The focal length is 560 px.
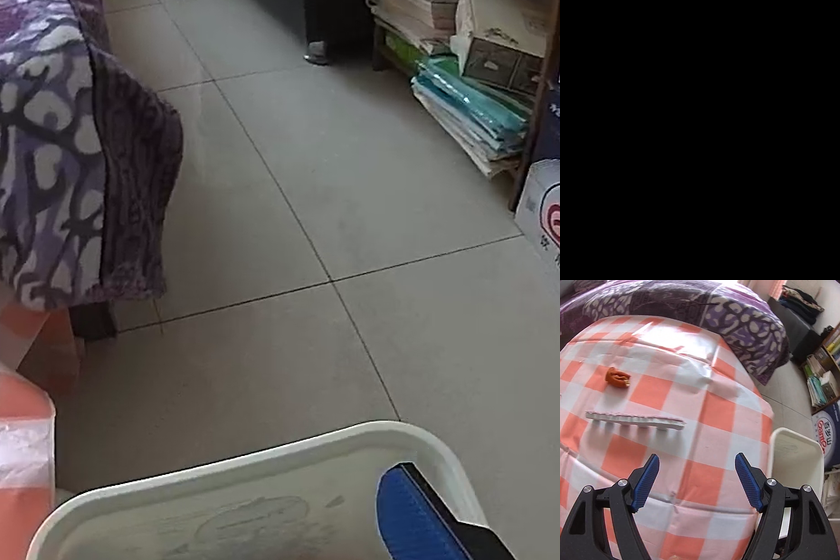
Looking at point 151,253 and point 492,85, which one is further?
point 492,85

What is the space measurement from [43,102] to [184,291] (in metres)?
0.339

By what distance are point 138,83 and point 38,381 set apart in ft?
1.083

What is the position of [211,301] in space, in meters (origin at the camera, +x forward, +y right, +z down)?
(0.687, -0.084, 0.027)

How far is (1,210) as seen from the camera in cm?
39.8

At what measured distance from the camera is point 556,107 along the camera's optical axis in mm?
631

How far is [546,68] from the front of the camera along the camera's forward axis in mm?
642

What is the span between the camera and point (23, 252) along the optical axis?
427 millimetres

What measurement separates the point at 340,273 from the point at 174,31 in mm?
898

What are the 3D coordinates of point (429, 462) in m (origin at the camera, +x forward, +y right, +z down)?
(0.275, 0.081, 0.093)

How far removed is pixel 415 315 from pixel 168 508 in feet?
1.551

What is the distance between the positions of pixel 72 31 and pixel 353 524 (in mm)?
475

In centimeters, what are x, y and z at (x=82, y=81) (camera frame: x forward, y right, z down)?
(43.3, -16.0, -17.2)

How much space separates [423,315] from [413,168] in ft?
1.004

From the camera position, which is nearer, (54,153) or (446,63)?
(54,153)

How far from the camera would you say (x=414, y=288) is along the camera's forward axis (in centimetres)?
70.5

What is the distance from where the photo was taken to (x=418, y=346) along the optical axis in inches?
25.41

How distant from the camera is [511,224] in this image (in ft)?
2.603

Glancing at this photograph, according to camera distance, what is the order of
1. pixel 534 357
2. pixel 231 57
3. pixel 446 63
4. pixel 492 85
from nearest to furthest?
1. pixel 534 357
2. pixel 492 85
3. pixel 446 63
4. pixel 231 57

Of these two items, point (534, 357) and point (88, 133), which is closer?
point (88, 133)

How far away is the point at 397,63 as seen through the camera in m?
1.039

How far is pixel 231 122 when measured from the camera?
97.3cm

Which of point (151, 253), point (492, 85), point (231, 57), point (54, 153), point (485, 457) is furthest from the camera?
point (231, 57)
